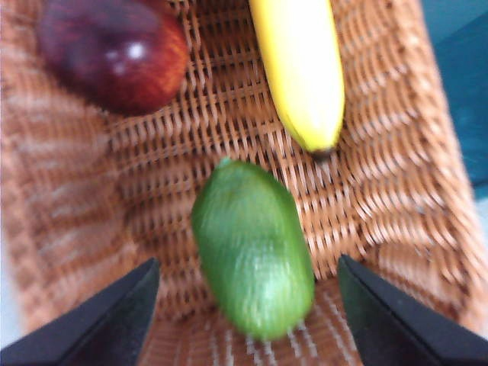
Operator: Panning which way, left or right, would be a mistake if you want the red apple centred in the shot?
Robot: right
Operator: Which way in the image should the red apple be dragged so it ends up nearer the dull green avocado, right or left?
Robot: right
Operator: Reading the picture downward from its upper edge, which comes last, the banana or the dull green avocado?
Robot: the dull green avocado
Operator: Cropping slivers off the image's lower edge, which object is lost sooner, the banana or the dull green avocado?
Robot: the dull green avocado
